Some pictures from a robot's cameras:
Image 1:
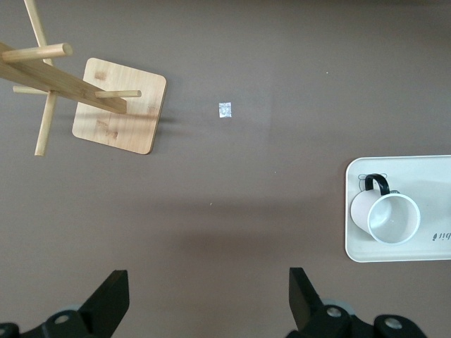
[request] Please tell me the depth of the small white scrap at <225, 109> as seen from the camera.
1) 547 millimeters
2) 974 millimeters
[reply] 1
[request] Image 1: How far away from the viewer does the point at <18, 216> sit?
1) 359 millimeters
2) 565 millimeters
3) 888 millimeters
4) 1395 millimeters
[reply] 2
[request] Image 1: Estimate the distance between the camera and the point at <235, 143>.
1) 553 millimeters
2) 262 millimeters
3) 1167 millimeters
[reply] 1
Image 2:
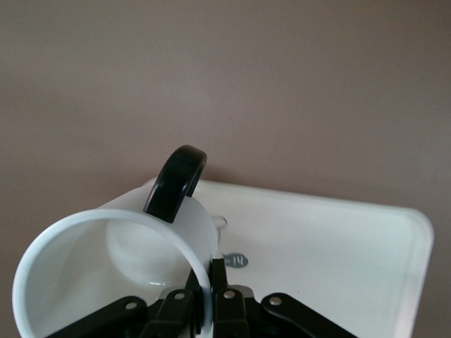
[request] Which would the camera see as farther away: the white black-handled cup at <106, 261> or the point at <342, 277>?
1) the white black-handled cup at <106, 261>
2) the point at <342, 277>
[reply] 2
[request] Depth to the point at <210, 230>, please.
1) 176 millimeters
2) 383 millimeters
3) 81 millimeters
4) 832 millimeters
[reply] 1
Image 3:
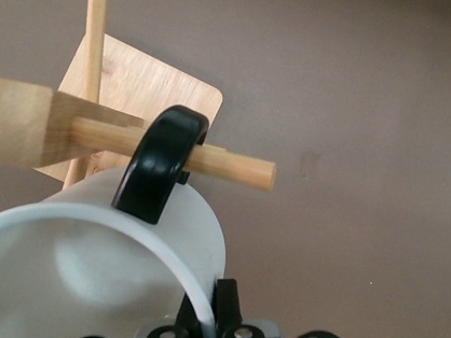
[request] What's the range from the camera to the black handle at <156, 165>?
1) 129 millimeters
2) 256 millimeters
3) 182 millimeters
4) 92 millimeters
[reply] 1
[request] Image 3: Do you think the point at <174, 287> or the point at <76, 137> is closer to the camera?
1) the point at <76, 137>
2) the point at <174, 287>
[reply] 1
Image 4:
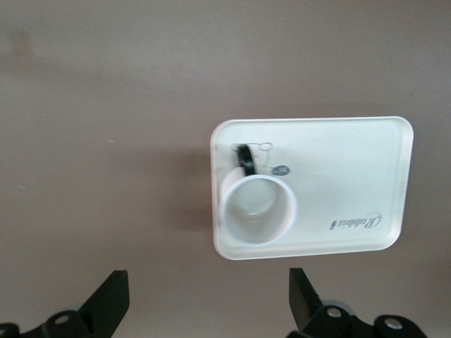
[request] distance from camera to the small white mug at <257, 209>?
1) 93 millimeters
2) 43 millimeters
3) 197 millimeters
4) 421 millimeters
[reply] 4
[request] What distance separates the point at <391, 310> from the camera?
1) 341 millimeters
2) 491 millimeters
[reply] 2
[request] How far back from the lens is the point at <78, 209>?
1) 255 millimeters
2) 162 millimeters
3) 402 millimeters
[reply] 3
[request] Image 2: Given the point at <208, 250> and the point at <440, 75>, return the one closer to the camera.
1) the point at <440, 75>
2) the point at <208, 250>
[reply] 2
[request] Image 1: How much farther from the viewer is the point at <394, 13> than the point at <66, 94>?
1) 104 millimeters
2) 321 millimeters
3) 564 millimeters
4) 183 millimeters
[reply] 4
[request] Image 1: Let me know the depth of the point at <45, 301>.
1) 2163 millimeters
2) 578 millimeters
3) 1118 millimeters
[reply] 2
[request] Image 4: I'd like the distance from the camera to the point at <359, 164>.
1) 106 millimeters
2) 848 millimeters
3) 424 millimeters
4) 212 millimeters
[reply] 3
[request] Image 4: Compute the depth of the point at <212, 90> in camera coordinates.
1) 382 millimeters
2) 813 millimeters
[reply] 1
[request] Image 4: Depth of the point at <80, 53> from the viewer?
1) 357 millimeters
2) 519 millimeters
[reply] 1
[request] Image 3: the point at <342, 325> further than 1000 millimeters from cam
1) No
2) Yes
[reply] 1
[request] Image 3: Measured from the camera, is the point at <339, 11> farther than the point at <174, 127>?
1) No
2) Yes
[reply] 2
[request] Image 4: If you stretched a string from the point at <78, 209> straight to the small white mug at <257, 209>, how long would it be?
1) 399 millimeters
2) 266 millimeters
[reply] 2
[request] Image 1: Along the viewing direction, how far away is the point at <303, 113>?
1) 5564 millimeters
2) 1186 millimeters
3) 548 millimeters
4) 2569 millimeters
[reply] 3
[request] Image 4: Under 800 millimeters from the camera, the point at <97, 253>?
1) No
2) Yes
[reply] 2
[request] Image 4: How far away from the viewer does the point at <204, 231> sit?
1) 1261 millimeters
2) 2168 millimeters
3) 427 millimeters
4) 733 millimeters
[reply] 3
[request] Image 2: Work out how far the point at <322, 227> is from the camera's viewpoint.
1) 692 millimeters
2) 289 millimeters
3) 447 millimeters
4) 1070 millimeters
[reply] 2
